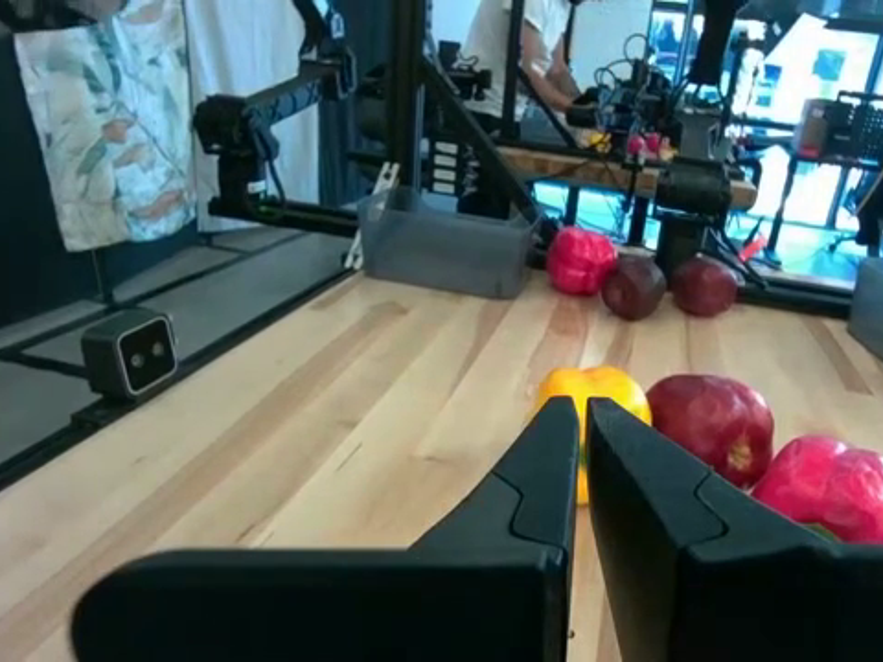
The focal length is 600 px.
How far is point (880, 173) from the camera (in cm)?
316.1
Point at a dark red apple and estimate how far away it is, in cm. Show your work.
Pixel: (635, 284)
Edge pixels: (617, 315), (653, 261)
Size in pixels = √((653 - 617)² + (315 - 261)²) = 65 px
Real size ≈ 7.1 cm
Distance = focal length · real size / size in pixels = 600 · 7.1 / 65 = 65.5 cm
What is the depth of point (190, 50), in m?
2.854
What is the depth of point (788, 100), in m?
3.745
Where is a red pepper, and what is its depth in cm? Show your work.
Pixel: (582, 256)
Edge pixels: (570, 293), (591, 231)
Size in pixels = √((591 - 570)² + (293 - 231)²) = 65 px
Real size ≈ 7.4 cm
Distance = focal length · real size / size in pixels = 600 · 7.4 / 65 = 68.3 cm
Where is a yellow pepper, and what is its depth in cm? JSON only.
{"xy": [598, 383], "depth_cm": 34.8}
